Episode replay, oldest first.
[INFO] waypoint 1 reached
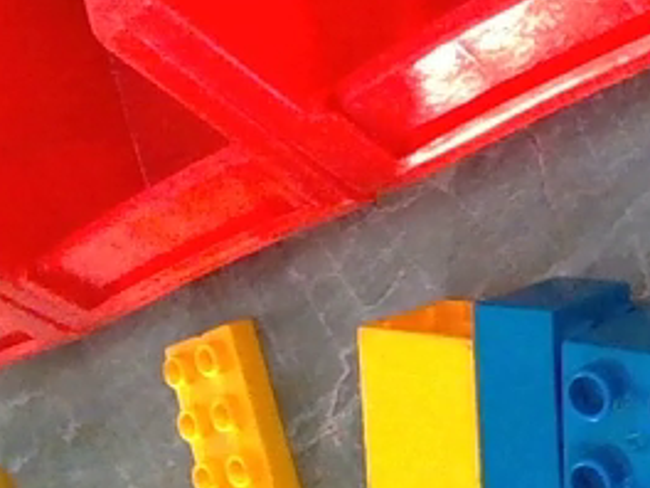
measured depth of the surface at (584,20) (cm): 15.9
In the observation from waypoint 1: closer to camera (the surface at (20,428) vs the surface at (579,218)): surface at (579,218)
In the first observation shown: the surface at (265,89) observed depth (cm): 18.9
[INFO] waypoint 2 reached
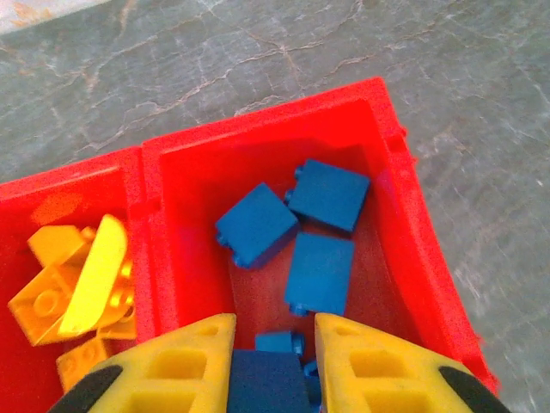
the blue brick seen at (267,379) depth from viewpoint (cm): 7.6
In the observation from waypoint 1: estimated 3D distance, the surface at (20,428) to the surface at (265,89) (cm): 24.7
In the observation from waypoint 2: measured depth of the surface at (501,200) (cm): 20.3
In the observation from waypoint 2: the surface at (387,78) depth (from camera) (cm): 23.7
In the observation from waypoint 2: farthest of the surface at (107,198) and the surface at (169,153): surface at (107,198)
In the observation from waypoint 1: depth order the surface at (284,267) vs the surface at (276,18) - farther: surface at (284,267)
